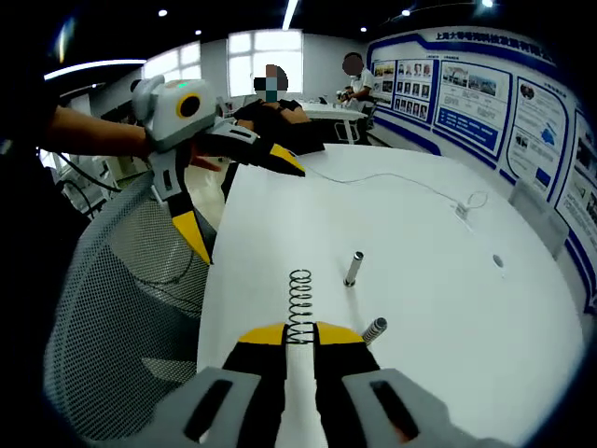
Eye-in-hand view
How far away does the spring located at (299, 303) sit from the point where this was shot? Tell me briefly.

The camera is 235 millimetres from the spring located at (299, 303).

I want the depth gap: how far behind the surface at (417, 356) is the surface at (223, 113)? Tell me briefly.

Depth difference is 2628 millimetres.

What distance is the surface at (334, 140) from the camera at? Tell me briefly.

2278 millimetres.

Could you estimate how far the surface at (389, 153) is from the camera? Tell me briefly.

About 725 millimetres.

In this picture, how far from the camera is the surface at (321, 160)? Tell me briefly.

The surface at (321, 160) sits about 612 millimetres away.

